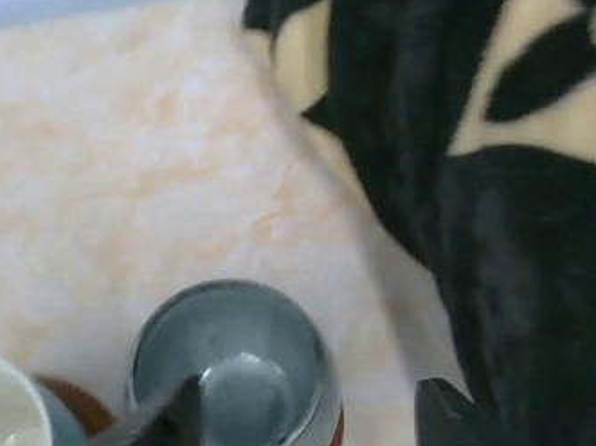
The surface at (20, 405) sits 0.302 metres from the camera.
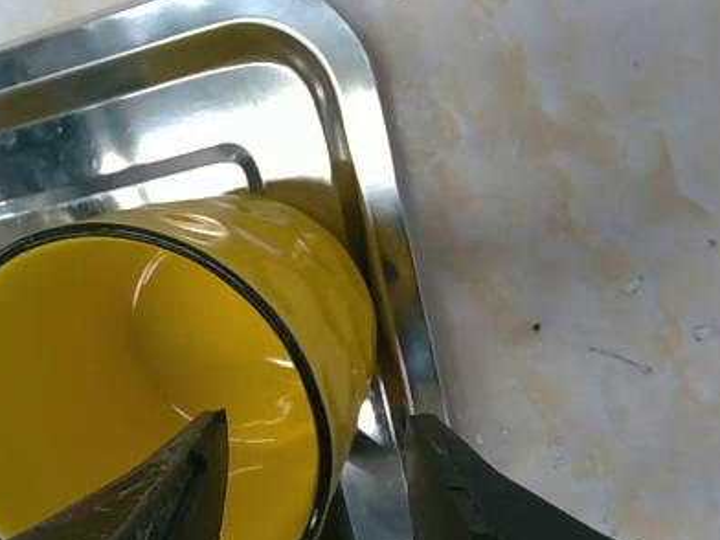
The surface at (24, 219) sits 0.231 metres from the camera.
